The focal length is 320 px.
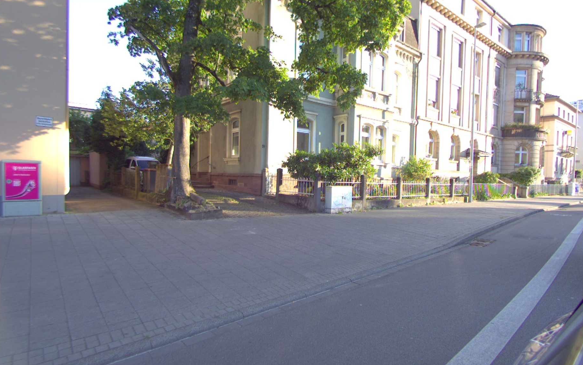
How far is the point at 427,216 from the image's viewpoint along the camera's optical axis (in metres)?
11.8

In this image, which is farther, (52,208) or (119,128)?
(119,128)

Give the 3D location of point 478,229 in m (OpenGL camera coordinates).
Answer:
(5.51, -1.33, -9.50)

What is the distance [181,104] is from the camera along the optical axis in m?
8.64

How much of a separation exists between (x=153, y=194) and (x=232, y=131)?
6.31 meters

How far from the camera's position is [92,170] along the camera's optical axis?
23.6 meters

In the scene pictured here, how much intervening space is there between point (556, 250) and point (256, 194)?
33.8ft

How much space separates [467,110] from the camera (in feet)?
88.5

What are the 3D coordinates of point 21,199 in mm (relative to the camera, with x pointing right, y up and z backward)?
(-6670, -413, -7747)

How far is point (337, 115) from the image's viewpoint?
1685cm

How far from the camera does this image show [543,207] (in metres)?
17.2

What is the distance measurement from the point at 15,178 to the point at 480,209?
16.8m

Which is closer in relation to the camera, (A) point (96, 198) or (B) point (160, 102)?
(B) point (160, 102)

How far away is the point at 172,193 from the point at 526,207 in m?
17.1

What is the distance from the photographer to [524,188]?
26543 mm

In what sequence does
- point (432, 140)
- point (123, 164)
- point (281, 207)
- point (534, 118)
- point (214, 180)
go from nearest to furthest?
point (281, 207)
point (214, 180)
point (123, 164)
point (432, 140)
point (534, 118)

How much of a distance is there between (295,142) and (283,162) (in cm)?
280

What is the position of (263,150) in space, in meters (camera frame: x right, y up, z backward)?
(-1.29, 1.36, -14.27)

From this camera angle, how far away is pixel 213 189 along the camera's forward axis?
16.7m

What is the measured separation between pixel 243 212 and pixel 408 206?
8.13 metres

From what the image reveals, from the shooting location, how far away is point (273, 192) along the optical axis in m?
14.5

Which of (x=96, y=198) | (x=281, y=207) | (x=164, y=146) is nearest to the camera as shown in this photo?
(x=281, y=207)

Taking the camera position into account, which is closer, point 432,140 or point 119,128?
point 119,128
